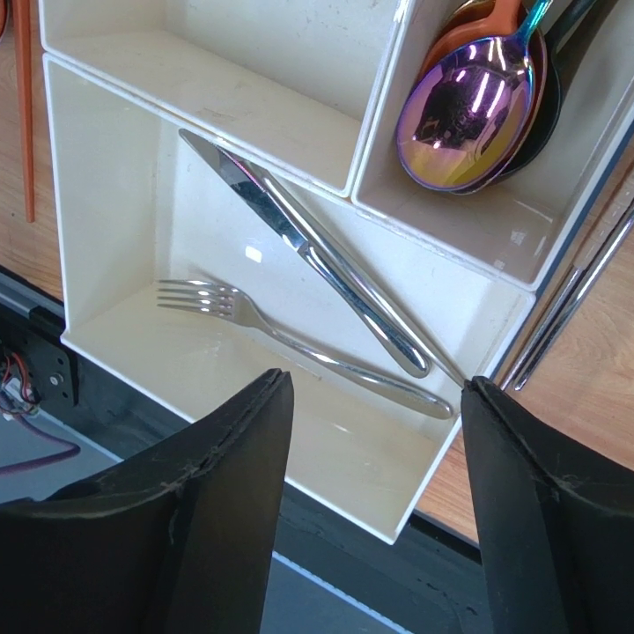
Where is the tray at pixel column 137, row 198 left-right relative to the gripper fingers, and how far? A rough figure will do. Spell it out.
one hundred thirty-seven millimetres to the left
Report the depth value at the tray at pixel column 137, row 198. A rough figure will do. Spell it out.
three hundred twenty-seven millimetres
